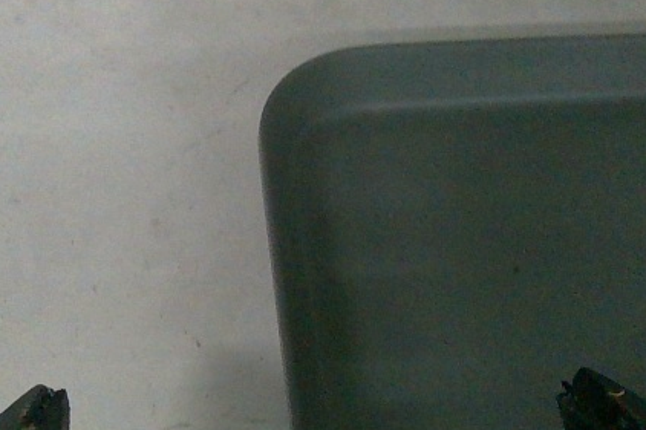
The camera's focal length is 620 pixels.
Determine the left-right offset of the tray near 499,216 from the fingertips. Give it in centimetres.
Answer: 6.5 cm to the right
